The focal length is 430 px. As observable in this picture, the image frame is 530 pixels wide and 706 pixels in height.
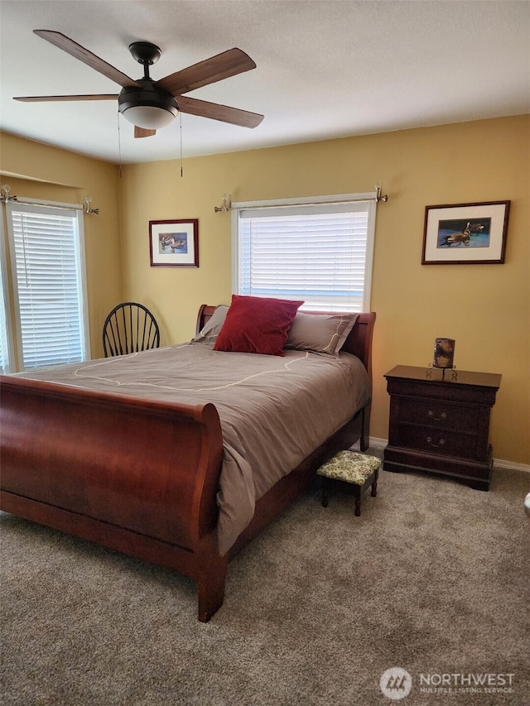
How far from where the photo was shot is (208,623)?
1597 millimetres

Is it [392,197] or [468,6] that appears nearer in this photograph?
[468,6]

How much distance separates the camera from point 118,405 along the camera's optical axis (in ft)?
5.40

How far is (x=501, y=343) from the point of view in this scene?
3.05 m

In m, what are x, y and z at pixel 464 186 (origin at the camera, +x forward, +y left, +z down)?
(3.05, -1.42, -1.18)

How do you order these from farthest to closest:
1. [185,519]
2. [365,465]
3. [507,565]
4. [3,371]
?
1. [3,371]
2. [365,465]
3. [507,565]
4. [185,519]

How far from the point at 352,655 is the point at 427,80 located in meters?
2.78

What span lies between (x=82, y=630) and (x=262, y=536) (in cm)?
90

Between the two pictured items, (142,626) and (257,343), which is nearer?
(142,626)

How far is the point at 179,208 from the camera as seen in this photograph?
4176 mm

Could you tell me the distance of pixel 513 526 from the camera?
2281 millimetres

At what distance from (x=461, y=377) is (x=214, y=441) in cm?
201

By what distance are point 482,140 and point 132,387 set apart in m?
2.83

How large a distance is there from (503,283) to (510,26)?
1568 millimetres

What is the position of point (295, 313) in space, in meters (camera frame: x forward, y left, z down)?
(3.38, -0.24, -0.31)

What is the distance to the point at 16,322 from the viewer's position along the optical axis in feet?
12.2

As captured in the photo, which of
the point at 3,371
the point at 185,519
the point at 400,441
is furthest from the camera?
the point at 3,371

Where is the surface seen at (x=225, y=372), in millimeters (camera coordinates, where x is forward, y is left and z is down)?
(2572, 235, 114)

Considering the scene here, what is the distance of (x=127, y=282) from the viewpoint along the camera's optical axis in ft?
15.0

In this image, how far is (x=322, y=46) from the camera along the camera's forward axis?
2078 mm

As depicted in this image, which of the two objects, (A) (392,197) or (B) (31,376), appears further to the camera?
(A) (392,197)

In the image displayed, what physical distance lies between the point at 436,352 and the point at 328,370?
2.69ft

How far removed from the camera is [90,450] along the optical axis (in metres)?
1.76
